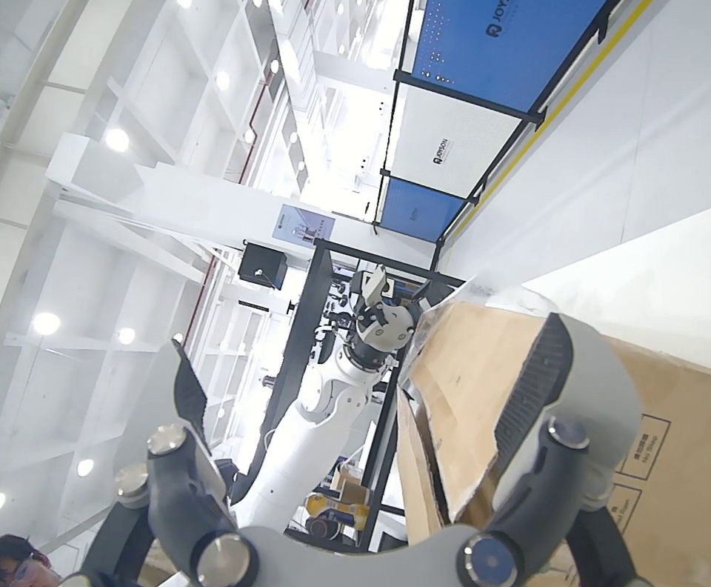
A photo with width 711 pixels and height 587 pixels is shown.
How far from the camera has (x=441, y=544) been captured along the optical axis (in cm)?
5.9

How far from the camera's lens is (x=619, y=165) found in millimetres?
1509

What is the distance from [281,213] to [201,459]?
3.645 meters

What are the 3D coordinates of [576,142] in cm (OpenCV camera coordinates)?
(130.8, -88.4, 200.3)

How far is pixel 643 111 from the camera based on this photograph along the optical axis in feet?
4.659

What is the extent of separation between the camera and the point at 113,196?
3.542 metres

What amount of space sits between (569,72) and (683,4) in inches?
46.86

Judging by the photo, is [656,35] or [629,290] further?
[656,35]

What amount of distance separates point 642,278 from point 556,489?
0.387m

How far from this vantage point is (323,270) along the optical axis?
102.4 cm

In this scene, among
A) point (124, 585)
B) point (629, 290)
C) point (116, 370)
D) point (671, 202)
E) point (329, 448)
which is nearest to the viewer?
point (124, 585)

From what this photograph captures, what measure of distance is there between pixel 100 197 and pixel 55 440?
8.863 feet

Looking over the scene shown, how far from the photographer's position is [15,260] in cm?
309.8

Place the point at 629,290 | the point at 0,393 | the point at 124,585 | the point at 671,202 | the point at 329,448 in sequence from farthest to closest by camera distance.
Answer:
the point at 0,393 → the point at 671,202 → the point at 329,448 → the point at 629,290 → the point at 124,585

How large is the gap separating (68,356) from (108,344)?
0.487 metres

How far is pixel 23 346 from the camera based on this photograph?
345.6cm

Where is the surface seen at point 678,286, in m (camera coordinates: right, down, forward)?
(0.290, -0.005, 0.293)

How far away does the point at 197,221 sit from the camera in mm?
3568

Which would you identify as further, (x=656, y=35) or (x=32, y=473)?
(x=32, y=473)

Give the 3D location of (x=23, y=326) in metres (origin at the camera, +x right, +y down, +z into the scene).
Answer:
(-3.108, 0.316, 3.440)

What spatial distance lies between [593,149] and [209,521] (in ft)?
7.472

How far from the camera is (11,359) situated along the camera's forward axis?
11.056 feet

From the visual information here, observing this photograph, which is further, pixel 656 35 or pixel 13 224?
pixel 13 224
